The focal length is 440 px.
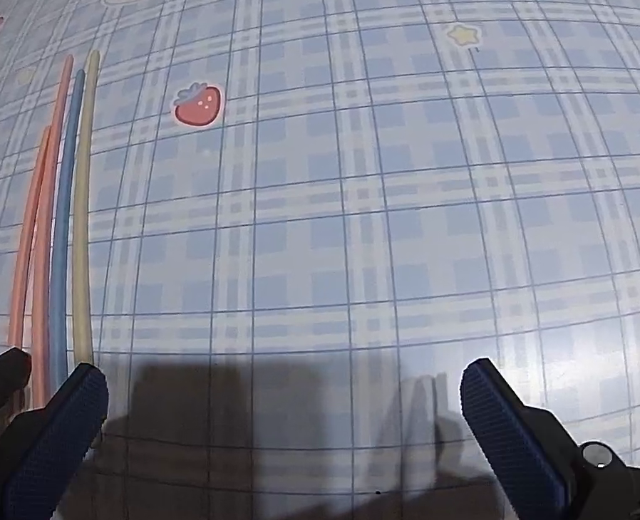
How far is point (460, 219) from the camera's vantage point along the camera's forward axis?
15.7 centimetres

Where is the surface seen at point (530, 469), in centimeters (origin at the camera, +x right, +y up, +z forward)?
(4.3, -4.2, 7.3)

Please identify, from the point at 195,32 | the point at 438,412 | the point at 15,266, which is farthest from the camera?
the point at 195,32

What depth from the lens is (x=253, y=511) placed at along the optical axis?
13.5 cm

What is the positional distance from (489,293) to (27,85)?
1.001 ft

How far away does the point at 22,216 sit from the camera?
0.195 m

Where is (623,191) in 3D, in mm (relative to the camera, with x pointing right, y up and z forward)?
(126, 26, 148)

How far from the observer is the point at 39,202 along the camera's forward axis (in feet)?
0.630

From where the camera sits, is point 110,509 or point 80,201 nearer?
point 110,509

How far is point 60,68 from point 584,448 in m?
0.322

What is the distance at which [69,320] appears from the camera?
0.169m

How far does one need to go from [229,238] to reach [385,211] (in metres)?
0.061

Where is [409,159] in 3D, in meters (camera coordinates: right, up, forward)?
(0.036, 0.040, 0.169)

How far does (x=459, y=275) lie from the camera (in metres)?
0.151

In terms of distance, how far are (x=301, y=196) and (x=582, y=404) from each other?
13.2cm

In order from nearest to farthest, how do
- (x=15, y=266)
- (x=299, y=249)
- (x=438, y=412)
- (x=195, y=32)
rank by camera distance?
(x=438, y=412)
(x=299, y=249)
(x=15, y=266)
(x=195, y=32)

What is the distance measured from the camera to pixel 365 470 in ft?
0.440

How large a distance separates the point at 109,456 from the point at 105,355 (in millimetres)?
42

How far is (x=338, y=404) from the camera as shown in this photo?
0.470ft

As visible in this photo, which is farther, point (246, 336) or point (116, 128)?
point (116, 128)

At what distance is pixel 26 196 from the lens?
0.199 meters

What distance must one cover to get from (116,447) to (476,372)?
135 mm

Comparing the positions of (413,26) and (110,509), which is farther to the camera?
(413,26)
